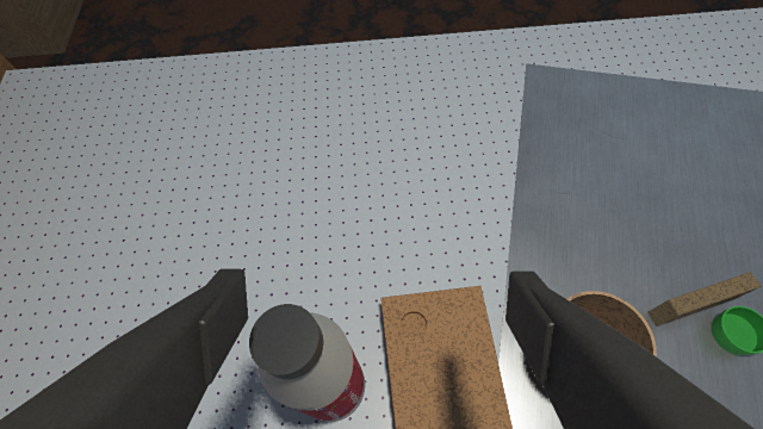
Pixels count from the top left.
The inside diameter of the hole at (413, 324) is 19 millimeters.
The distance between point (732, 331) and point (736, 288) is 38 millimeters.
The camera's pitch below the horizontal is 62 deg.
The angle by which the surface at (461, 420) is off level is 0 deg.
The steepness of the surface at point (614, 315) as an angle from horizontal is 88 deg.
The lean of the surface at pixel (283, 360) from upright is 90 deg.
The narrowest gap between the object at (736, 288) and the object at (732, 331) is 5 millimeters.
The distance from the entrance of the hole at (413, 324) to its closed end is 5 millimeters.
